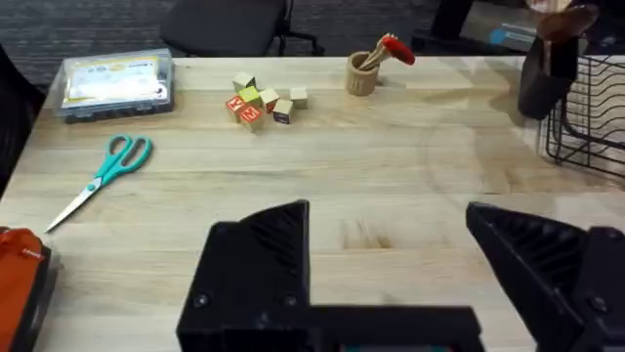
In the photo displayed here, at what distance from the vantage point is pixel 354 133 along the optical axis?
2.101ft

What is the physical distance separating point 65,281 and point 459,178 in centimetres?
62.9

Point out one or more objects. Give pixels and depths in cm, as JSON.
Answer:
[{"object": "bench", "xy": [322, 166], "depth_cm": 60.8}]

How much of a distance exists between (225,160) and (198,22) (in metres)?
0.928

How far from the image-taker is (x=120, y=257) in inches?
21.01

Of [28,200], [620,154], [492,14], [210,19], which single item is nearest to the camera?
[28,200]

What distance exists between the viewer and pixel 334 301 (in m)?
0.505

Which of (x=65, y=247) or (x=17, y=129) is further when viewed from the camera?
(x=17, y=129)

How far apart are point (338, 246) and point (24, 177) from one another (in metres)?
0.537

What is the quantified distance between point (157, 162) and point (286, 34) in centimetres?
120.8

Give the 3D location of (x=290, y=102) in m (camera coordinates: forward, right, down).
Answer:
(0.633, -0.034, -0.138)

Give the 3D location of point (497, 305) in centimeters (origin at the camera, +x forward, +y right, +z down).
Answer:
(50.0, 26.4, 17.7)

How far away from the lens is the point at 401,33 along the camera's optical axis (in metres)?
1.928

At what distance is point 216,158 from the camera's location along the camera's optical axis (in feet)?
2.022

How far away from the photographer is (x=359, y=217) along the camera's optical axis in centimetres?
56.4

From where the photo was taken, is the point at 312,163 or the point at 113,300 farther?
the point at 312,163

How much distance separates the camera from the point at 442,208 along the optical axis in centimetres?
57.0

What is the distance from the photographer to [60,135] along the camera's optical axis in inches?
25.21
